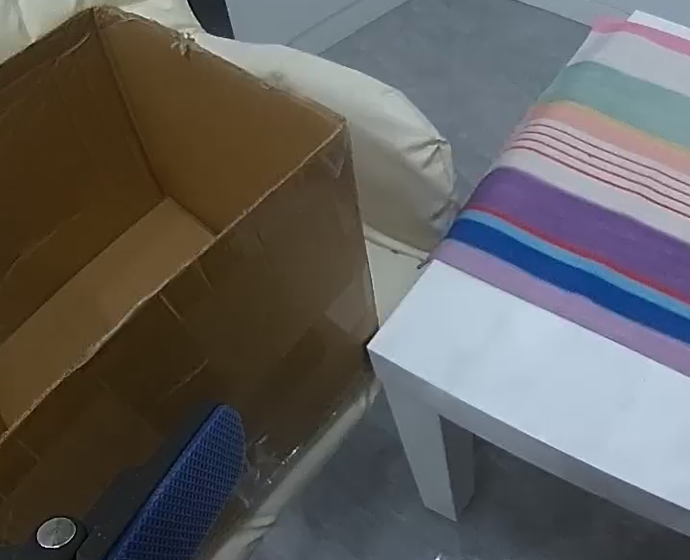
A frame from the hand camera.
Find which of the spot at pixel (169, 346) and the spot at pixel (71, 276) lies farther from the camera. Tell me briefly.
The spot at pixel (71, 276) is further away.
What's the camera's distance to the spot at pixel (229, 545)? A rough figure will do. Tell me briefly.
About 0.39 m.
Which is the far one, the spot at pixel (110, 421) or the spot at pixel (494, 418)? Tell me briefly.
The spot at pixel (494, 418).
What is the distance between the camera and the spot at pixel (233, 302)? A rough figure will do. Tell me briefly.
It's about 0.26 m away.
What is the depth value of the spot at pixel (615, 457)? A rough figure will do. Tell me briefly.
0.32 m.
